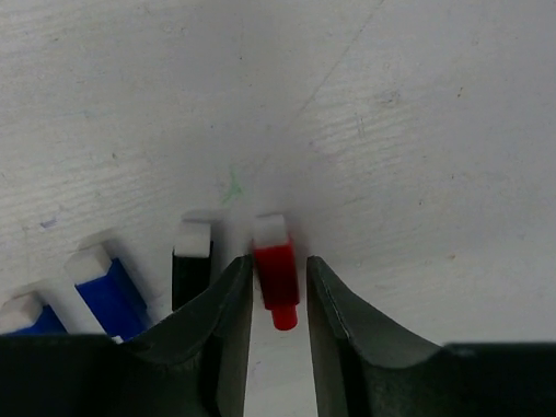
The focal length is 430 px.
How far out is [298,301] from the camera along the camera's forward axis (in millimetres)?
156

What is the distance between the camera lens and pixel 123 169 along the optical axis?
0.137 m

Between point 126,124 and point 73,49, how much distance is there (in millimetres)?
25

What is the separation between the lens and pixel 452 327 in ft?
0.581

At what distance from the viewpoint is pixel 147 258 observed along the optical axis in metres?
0.151

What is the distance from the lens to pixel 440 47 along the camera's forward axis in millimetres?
129

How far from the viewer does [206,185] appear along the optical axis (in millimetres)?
141

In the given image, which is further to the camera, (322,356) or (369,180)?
(369,180)

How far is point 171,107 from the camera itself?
0.130m

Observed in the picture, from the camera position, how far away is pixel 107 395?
3.8cm

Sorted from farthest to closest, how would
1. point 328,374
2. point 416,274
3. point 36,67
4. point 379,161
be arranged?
point 416,274
point 379,161
point 36,67
point 328,374

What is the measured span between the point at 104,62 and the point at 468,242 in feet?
0.454

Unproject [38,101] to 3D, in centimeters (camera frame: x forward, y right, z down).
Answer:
(12.6, -7.1, -3.2)

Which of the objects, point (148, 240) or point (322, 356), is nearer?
point (322, 356)

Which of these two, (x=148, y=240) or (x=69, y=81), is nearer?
(x=69, y=81)

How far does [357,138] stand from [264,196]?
0.036 metres

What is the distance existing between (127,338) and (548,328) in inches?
6.74

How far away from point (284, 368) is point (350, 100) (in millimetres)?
111

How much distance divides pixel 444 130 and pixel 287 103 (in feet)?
0.175

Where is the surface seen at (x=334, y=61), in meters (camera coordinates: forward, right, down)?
(0.128, 0.017, -0.044)

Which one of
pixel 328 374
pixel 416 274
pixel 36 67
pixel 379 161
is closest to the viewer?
pixel 328 374

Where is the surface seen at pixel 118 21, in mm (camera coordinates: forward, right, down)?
(119, -45, -53)

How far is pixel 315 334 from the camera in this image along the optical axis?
0.122 m
